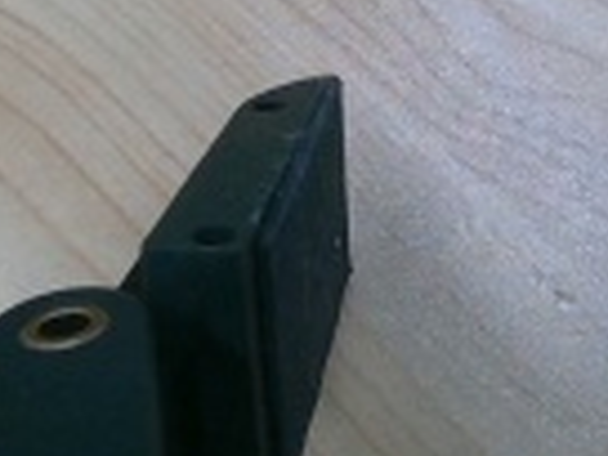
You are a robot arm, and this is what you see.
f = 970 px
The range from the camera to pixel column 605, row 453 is 9.7 centimeters.
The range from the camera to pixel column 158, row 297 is 7.3 centimeters.
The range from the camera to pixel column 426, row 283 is 10.7 centimeters.
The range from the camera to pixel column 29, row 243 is 11.7 centimeters.
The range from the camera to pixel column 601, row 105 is 11.2 centimeters.
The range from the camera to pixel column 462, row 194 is 11.1 centimeters.
